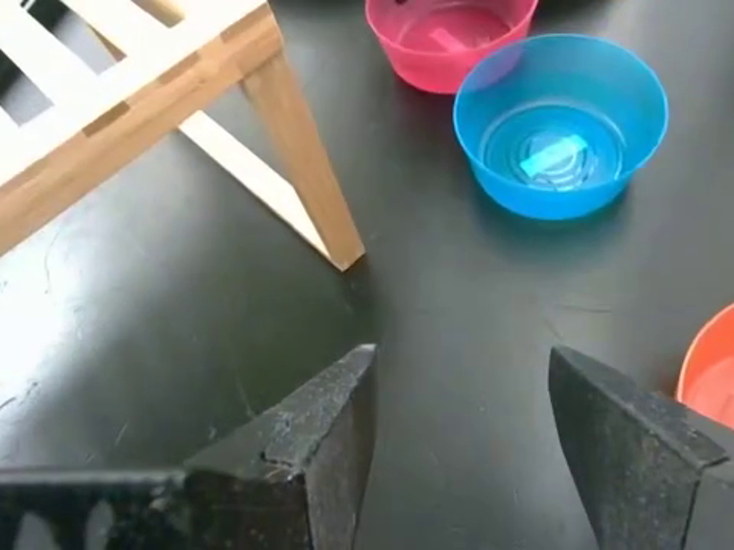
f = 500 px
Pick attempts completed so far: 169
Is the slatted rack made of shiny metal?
No, it looks wooden
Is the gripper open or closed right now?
It's open
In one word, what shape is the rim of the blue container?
Round
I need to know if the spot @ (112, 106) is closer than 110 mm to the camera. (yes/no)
no
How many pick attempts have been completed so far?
So far, 169 pick attempts have been completed.
